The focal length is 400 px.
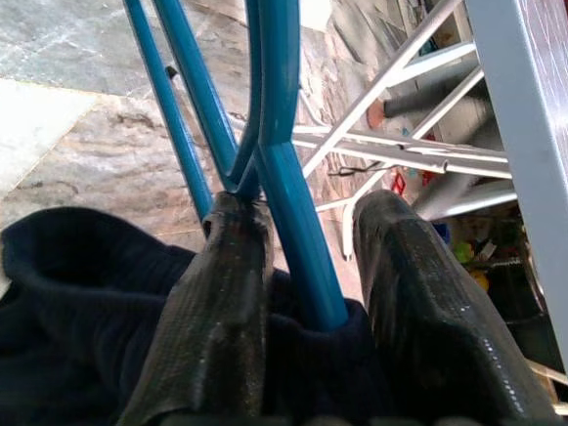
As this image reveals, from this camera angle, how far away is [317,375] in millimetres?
72

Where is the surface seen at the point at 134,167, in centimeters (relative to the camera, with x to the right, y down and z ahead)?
(-32.5, -9.9, 85.4)

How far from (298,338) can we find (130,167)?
2.785 ft

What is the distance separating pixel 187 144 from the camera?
0.541ft

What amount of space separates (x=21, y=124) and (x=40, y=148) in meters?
0.051

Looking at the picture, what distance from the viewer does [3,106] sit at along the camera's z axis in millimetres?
698

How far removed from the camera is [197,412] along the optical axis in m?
0.062

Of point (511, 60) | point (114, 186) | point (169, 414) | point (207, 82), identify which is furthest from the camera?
point (114, 186)

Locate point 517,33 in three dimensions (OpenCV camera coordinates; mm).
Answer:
(232, -179, 392)

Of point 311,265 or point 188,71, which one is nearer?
point 311,265

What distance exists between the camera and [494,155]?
857 millimetres

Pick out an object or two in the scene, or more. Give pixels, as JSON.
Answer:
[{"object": "hanger", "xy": [282, 174]}, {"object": "dark cloth", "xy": [58, 301]}]

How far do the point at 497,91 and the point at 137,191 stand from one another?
697mm

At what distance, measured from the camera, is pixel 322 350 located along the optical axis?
73mm

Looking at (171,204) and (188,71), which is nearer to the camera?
(188,71)

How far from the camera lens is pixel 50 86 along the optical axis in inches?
29.92

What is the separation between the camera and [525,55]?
0.391 m

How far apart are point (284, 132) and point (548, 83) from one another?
1.541 feet
